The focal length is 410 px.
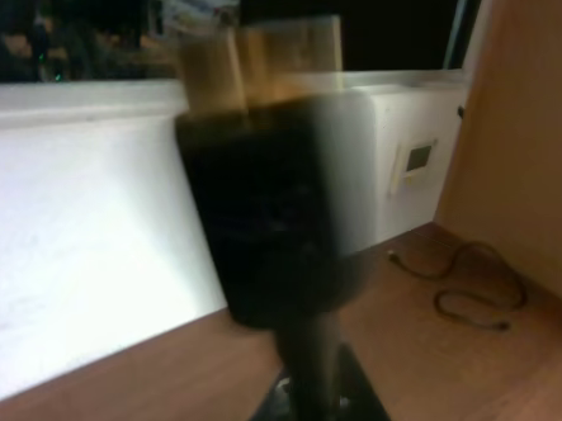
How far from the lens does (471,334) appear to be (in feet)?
2.408

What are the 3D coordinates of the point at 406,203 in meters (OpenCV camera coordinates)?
(0.307, -0.017, 0.976)

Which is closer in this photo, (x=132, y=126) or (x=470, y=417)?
(x=132, y=126)

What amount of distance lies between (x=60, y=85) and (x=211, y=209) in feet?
1.697

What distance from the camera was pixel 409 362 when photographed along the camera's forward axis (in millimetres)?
670

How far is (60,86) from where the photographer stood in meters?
0.498

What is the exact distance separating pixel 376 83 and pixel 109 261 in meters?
0.545

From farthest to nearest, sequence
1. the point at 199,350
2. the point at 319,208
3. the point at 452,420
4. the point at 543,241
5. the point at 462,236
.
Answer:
the point at 462,236, the point at 543,241, the point at 199,350, the point at 452,420, the point at 319,208

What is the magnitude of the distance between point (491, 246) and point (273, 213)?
106.6 centimetres

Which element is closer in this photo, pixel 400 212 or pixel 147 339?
pixel 147 339

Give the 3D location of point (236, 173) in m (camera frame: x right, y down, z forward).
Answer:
(-0.006, -0.005, 0.060)

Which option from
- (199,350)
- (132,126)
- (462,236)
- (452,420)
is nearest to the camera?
(132,126)

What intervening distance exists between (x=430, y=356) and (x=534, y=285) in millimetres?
389

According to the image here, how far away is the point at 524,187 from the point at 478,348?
40.4 centimetres

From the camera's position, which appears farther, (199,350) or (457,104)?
(457,104)

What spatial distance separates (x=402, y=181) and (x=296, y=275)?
896mm

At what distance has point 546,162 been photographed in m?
0.831

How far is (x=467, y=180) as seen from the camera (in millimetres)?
999

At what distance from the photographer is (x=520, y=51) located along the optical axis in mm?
825

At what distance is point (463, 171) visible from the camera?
100.3 centimetres

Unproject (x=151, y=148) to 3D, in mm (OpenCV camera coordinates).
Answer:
(-161, -77, 543)

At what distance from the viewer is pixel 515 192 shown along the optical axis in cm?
90.2

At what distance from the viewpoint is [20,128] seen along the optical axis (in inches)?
17.88
